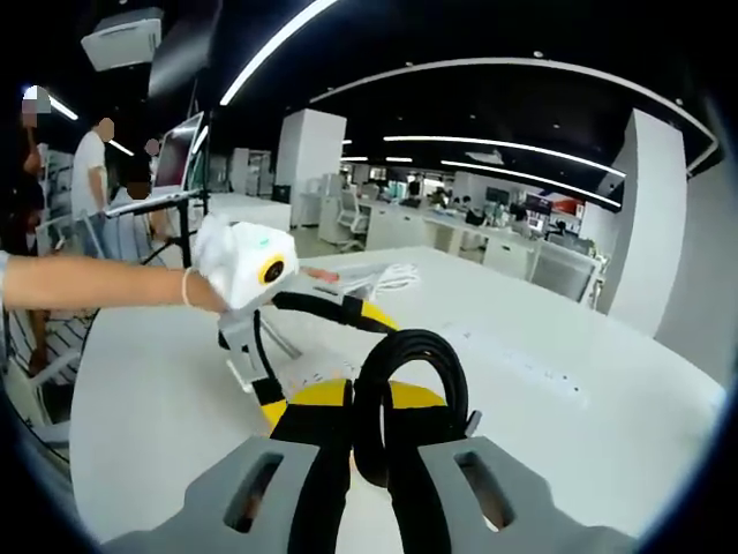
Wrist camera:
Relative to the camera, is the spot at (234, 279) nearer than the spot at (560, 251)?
Yes
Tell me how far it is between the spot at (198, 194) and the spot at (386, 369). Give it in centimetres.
159.9
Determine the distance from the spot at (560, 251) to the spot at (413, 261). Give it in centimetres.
96.8
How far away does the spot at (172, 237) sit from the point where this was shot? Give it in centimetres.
118.4
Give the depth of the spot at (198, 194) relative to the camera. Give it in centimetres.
118.8
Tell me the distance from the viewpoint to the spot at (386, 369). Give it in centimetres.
11.6
